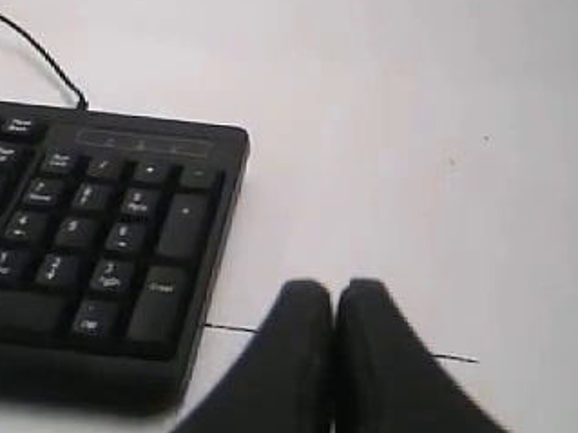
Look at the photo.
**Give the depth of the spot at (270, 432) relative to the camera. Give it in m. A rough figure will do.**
0.08m

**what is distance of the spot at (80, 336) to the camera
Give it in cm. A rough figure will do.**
30cm

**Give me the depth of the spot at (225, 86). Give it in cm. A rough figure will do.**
46cm

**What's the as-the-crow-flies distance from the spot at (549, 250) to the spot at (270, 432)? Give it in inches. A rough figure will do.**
12in

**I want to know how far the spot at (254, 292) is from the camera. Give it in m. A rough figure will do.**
0.35m

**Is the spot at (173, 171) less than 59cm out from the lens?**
yep

